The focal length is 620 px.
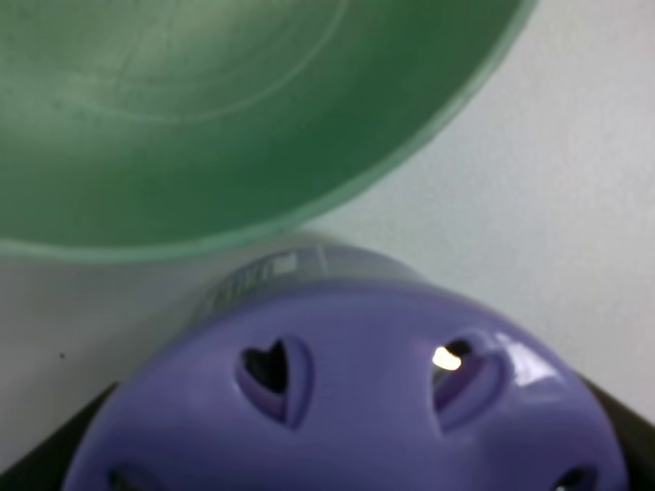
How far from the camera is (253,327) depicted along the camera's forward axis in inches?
2.77

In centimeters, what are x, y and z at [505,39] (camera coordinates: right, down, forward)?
(2.1, -2.3, 7.3)

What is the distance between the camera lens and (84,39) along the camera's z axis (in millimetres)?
108

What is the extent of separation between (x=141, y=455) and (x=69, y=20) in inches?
2.95

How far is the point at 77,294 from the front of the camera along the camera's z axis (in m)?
0.116

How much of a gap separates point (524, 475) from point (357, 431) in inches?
0.84

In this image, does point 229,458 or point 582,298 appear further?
point 582,298

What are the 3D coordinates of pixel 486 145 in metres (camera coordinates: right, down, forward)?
(0.031, -0.019, 0.123)

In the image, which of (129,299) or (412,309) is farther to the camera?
(129,299)

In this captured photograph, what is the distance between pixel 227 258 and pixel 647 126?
0.088m

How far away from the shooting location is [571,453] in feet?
0.246

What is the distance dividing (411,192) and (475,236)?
0.054 ft

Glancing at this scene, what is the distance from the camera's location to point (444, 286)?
0.129 meters

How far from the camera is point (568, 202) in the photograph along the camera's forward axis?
128 mm

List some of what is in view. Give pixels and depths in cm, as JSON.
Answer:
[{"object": "lavender slotted lid", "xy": [348, 404], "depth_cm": 7.2}]

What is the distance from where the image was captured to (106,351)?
0.119 m

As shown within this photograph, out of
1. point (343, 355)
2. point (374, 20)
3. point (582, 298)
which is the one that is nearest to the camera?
point (343, 355)

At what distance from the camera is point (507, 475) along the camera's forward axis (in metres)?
0.075
